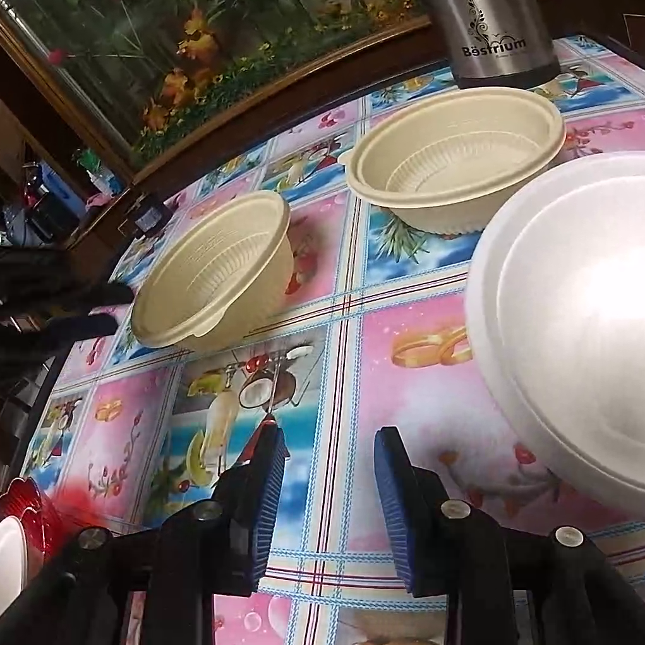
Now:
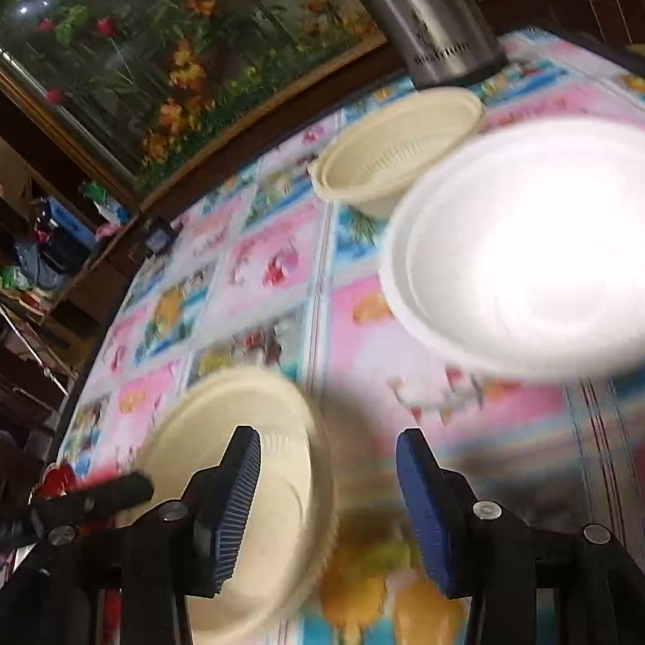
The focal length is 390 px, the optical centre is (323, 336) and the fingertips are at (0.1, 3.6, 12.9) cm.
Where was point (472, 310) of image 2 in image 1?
[556, 368]
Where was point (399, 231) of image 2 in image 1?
[493, 250]
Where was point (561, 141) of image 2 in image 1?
out of view
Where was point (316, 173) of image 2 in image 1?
[351, 165]
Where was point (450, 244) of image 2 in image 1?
[544, 278]
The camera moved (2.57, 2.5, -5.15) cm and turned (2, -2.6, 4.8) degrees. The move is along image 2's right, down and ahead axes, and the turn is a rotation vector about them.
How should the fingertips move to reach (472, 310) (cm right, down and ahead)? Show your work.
Match in image 1: (556, 368)
Lens distortion: too large to triangulate
Depth ~ 18.4 cm
Right of the camera ~ 7.4 cm
Down from the camera ~ -1.3 cm
From the fingertips = (right, down, depth) - fingertips = (7.4, -1.3, 18.4) - (0.1, 3.6, 12.9) = (7.3, -4.9, 5.5) cm
Between the fingers? no
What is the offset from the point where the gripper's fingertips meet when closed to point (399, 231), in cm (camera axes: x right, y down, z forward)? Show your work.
Match in image 1: (493, 250)
Lens distortion: large, but it has little effect on this depth
Corrected for the turn = (493, 250) rotated by (-2, 2.6, -4.8) degrees = (506, 248)
Disparity in x = 506 - 399 = 107 px
Pixels from centre = 506 - 323 = 183 px
Depth = (focal length * move right - pixels from centre * move ahead) / disparity = (390 * 2.57 - 183 * (-5.15)) / 107 = (1002.3 - (-942.45)) / 107 = 1944.75 / 107 = 18.2 cm
Right of the camera ~ 3.7 cm
Down from the camera ~ -5.1 cm
From the fingertips = (right, down, depth) - fingertips = (3.7, -5.1, 18.2) - (0.1, 3.6, 12.9) = (3.6, -8.7, 5.3) cm
Between the fingers? no
